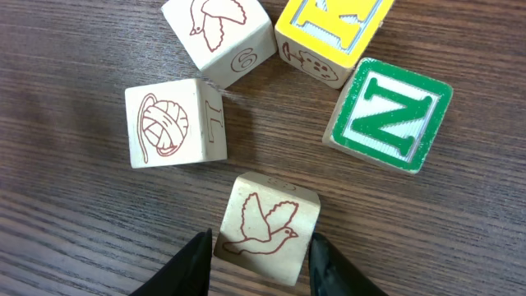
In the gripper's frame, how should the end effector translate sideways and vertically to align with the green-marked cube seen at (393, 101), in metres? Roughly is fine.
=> 0.04 metres right, 0.05 metres up
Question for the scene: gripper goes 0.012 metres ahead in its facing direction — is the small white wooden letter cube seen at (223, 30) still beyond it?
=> Yes
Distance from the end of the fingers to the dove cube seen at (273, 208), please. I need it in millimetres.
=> About 16 millimetres
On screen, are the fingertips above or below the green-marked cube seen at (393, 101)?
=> Below
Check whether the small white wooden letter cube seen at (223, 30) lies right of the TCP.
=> No
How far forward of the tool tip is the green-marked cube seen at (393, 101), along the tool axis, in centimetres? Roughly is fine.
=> About 1 centimetre
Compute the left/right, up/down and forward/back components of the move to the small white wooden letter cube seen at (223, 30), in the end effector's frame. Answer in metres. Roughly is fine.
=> 0.01 metres left, 0.07 metres up, 0.03 metres forward
